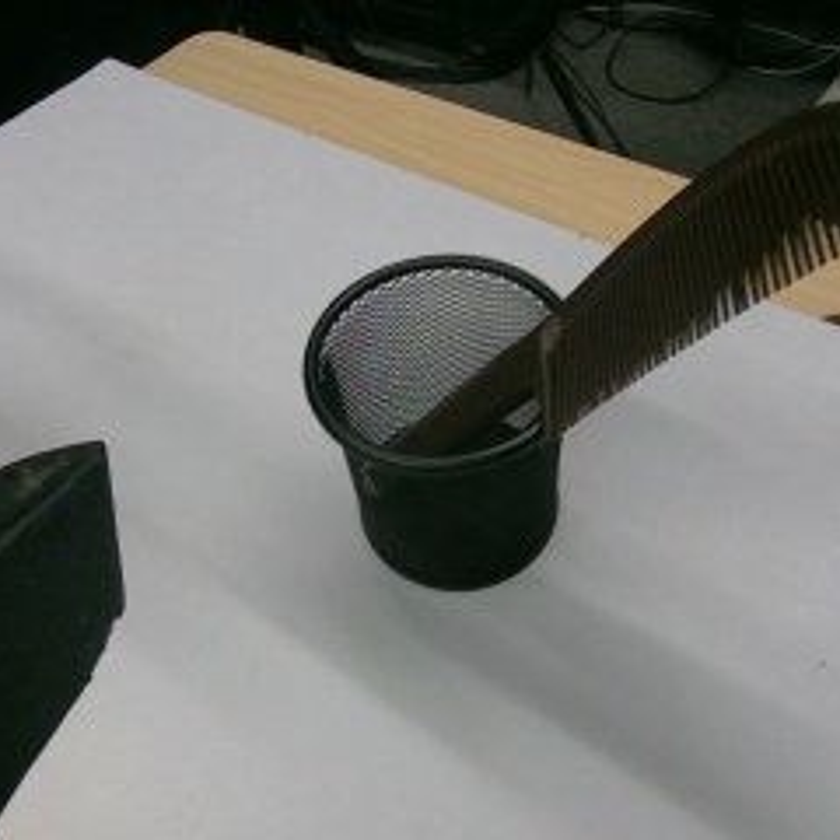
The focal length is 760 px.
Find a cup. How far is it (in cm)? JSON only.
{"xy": [460, 512], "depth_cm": 25.1}
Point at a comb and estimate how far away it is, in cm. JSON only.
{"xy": [789, 201], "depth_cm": 16.7}
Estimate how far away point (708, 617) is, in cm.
28.4
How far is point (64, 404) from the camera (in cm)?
37.5
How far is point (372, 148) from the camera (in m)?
0.51
